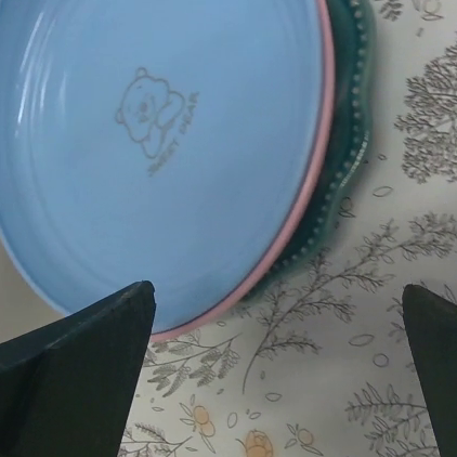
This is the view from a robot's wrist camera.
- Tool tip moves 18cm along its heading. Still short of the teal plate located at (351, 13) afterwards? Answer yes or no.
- no
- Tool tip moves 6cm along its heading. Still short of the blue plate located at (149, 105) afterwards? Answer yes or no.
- yes
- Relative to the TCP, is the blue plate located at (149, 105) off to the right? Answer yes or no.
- no
